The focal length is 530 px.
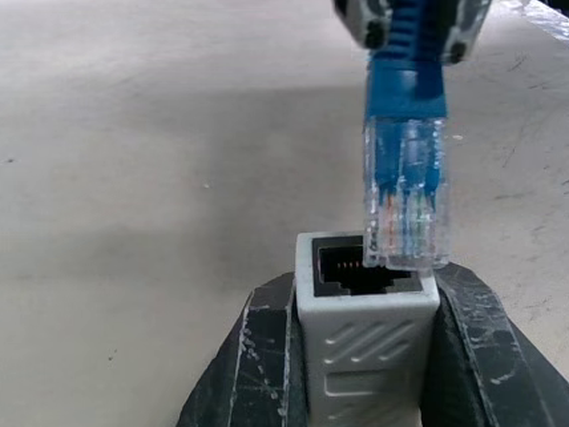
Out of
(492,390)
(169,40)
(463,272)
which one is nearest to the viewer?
(492,390)

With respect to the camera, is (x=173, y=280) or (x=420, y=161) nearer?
(x=420, y=161)

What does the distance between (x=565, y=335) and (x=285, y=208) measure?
0.074 m

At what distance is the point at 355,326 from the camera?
7.4cm

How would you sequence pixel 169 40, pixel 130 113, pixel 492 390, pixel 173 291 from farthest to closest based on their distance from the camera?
pixel 169 40 → pixel 130 113 → pixel 173 291 → pixel 492 390

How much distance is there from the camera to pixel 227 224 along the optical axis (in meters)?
0.136

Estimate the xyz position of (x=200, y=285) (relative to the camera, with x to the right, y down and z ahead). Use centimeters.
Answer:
(-1.9, 1.6, 11.8)

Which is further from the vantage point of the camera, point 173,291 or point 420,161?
point 173,291

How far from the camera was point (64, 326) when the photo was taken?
110 millimetres

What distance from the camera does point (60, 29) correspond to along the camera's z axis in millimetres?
247

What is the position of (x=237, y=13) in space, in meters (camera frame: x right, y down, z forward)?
(-0.023, -0.097, 0.264)

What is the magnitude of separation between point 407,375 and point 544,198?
0.090 meters

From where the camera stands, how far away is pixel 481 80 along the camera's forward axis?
0.681ft

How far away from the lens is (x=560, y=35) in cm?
24.8

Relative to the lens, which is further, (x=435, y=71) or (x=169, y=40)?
(x=169, y=40)

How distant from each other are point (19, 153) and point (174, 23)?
0.379 ft

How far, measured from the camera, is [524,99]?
0.194 meters

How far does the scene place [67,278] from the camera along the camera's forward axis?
12.2cm

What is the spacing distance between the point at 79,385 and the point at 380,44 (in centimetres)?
8.0

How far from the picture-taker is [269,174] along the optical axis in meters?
0.154

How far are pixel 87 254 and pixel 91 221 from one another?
0.014 m

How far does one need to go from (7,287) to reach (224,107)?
0.096 meters

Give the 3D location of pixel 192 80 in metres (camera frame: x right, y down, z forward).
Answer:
(-0.035, -0.050, 0.206)
